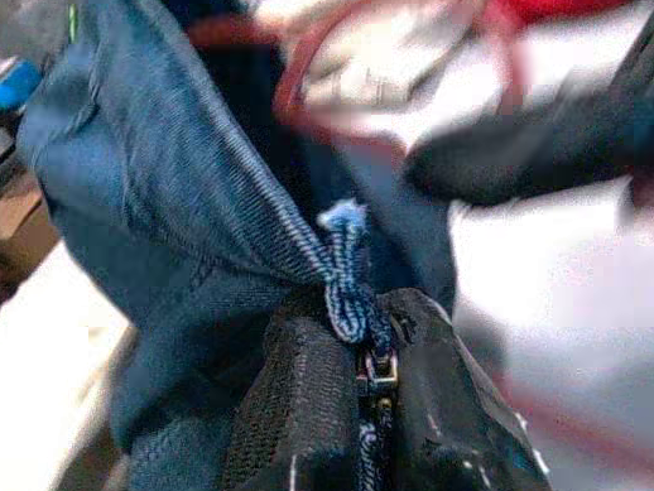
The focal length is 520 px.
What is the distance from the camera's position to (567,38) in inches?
17.96

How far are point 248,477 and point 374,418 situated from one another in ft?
0.070

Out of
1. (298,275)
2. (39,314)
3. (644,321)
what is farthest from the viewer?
(39,314)

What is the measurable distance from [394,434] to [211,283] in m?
0.076

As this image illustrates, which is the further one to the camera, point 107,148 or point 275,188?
point 107,148

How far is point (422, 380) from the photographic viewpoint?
0.066 m

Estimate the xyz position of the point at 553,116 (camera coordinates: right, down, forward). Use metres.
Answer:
(0.062, -0.035, 0.141)

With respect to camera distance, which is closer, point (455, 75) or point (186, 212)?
point (186, 212)

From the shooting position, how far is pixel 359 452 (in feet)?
0.199

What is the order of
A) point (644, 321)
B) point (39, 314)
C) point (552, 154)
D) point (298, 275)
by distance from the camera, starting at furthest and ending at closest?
point (39, 314) → point (644, 321) → point (552, 154) → point (298, 275)

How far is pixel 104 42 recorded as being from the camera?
0.452 feet

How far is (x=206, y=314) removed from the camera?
138 millimetres

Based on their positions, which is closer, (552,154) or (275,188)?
(275,188)

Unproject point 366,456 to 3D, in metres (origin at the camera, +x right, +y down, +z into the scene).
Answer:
(0.006, 0.029, 0.070)

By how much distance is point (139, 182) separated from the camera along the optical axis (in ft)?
0.405

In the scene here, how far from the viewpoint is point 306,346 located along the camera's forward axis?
0.231 ft

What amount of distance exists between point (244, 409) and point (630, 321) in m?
0.259

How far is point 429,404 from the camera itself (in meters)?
0.062

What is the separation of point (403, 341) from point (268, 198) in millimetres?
32

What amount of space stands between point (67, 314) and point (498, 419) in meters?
0.480

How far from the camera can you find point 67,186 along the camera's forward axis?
0.161 meters

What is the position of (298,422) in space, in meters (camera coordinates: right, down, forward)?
(-0.003, 0.021, 0.059)
